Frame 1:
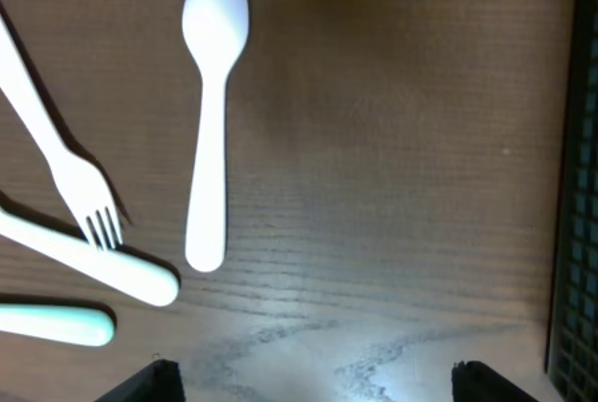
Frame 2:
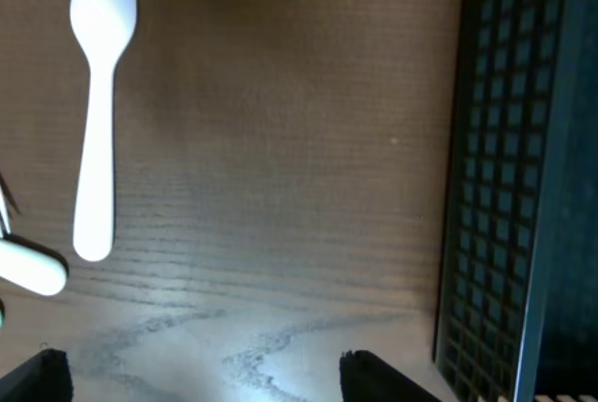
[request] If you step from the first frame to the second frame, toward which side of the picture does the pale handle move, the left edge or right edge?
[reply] left edge
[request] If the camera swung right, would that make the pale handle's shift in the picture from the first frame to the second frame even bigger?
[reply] yes
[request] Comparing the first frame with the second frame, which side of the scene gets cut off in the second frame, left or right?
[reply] left
